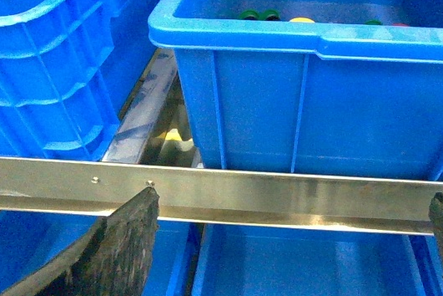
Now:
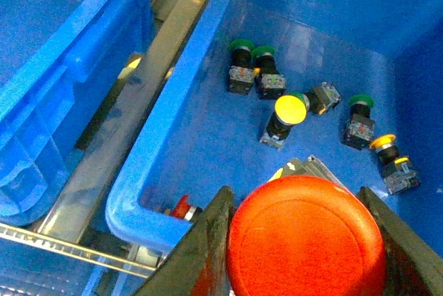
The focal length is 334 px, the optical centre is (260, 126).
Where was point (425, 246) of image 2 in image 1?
on the gripper
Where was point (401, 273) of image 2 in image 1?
on the gripper
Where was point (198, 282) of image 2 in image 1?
on the gripper
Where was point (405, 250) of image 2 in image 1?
on the gripper
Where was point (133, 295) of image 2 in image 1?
on the gripper
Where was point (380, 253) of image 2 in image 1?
on the gripper
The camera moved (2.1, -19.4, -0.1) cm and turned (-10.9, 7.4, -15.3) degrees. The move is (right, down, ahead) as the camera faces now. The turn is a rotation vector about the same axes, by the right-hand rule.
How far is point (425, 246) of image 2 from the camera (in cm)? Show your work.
In image 1: it moves with the camera, so can't triangulate
Depth ≈ 6.9 cm
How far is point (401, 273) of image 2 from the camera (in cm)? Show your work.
In image 1: it moves with the camera, so can't triangulate
Depth ≈ 6.8 cm
